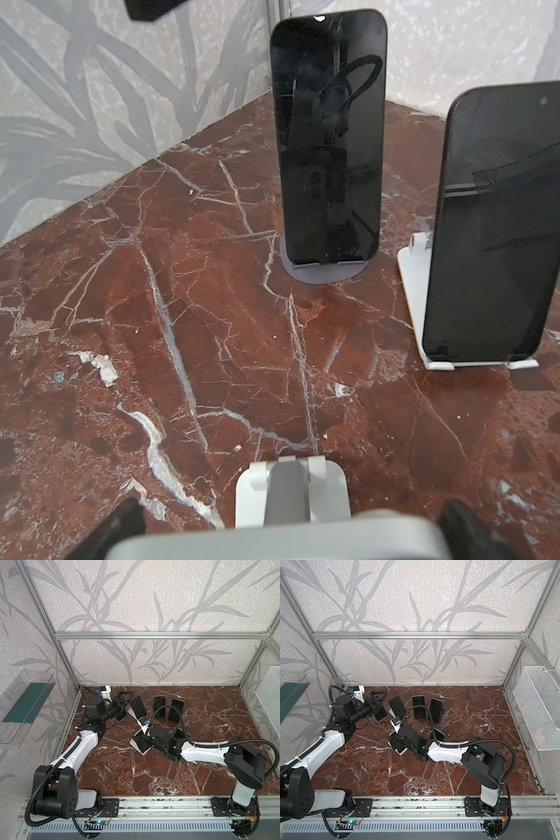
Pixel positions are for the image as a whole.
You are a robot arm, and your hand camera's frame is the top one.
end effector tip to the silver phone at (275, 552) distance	30 millimetres
